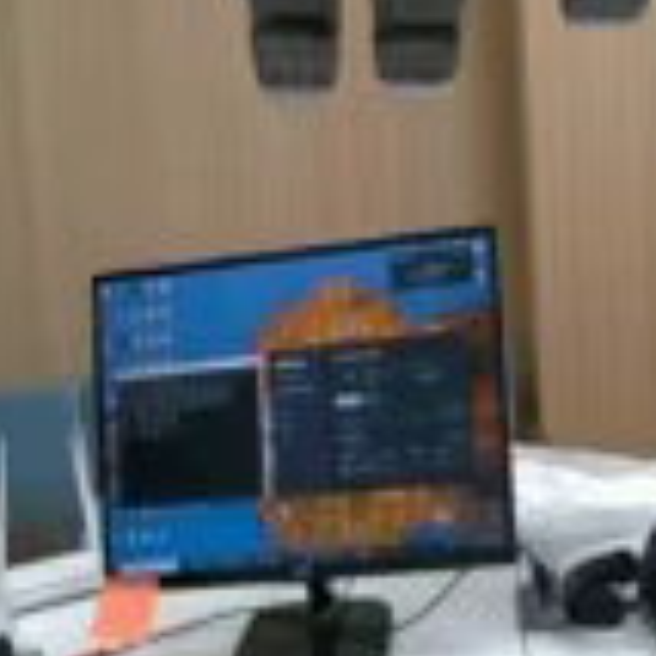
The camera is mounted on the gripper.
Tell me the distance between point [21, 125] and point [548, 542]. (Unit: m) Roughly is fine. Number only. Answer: 2.3
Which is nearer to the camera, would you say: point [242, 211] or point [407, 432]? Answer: point [407, 432]
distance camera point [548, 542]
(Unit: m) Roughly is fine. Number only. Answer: 1.1
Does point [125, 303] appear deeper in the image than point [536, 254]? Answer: no
